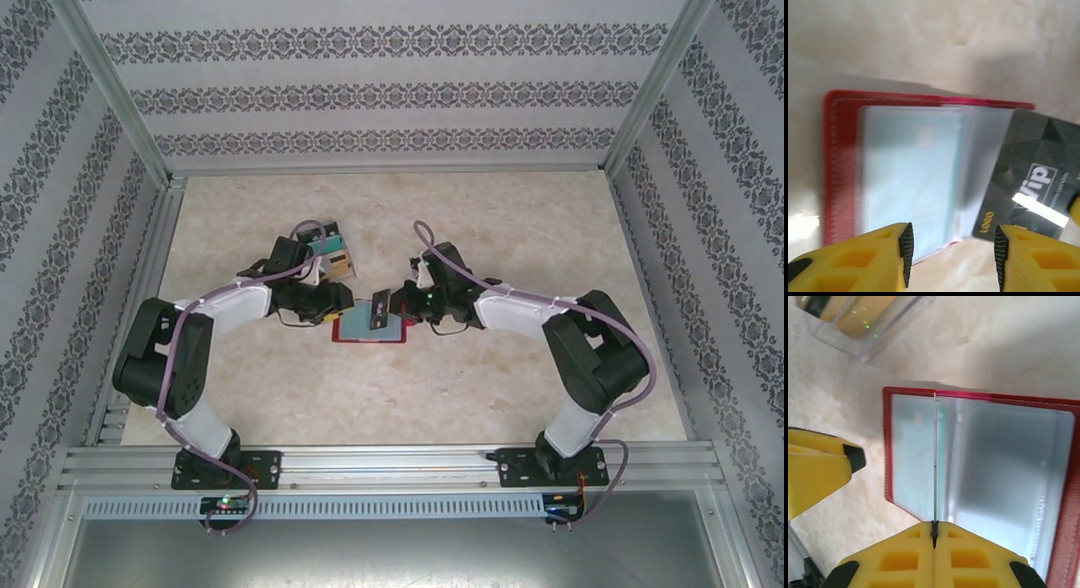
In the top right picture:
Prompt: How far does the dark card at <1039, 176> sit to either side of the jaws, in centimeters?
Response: Right by 4.9 cm.

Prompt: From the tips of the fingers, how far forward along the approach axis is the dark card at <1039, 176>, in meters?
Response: 0.049 m.

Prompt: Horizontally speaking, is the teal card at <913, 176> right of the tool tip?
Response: No.

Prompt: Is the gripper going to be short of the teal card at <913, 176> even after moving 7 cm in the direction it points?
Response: No.

